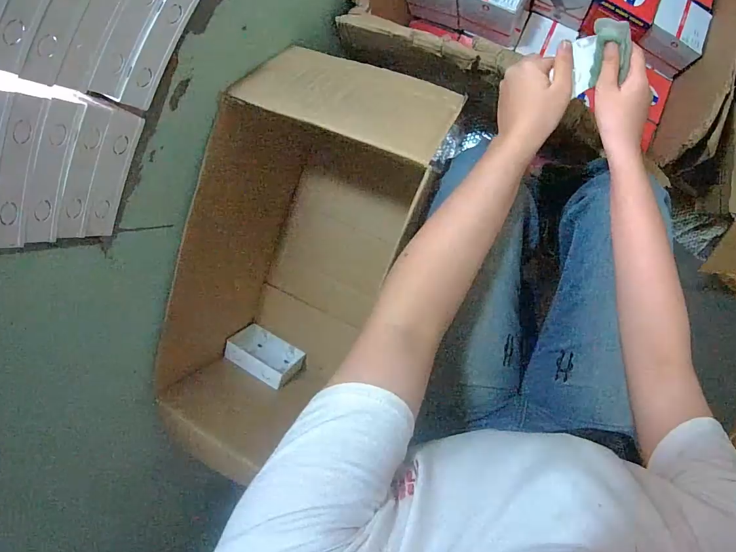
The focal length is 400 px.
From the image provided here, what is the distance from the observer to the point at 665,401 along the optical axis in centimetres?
27.6

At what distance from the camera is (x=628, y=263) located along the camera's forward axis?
32.8cm

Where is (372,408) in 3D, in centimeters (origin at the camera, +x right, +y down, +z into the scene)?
(0.1, 9.0, 26.4)

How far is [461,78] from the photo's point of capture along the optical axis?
54.1 centimetres

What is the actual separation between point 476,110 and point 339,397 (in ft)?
1.444

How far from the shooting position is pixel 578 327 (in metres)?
0.417

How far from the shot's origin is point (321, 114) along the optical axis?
16.79 inches

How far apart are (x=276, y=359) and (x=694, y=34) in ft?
3.557

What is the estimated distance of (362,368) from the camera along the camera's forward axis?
0.310 metres

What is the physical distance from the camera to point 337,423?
0.828 ft

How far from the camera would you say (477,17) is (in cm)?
67.2

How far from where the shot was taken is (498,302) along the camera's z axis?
0.426 meters

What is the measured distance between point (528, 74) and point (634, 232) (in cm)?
19.3

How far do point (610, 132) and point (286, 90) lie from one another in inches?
14.57

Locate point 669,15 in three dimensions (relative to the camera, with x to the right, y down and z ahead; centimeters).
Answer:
(56.5, -50.0, 48.7)

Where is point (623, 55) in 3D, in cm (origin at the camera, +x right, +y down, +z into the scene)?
(25.9, -22.8, 30.9)
